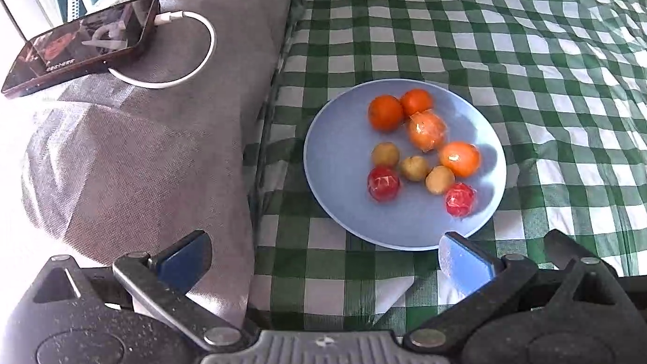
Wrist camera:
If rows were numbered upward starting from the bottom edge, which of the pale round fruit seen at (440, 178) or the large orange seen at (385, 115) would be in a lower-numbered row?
the pale round fruit
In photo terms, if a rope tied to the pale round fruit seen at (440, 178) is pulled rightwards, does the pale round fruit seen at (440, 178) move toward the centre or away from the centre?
away from the centre
